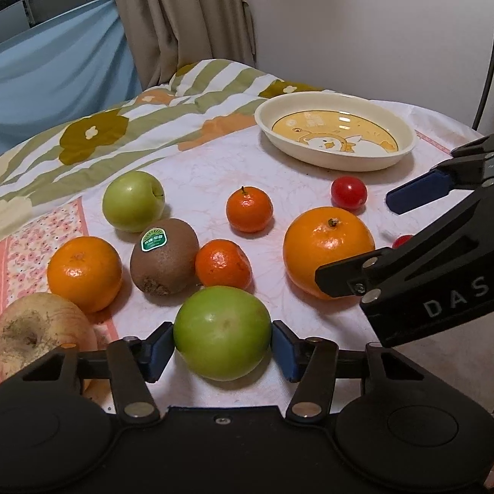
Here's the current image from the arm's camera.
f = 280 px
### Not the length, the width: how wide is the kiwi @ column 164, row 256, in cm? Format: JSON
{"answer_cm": 4}

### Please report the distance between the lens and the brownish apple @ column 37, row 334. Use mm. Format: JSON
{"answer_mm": 131}

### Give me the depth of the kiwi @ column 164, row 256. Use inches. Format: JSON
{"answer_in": 7}

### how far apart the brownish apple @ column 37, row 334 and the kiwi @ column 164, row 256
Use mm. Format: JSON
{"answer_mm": 93}

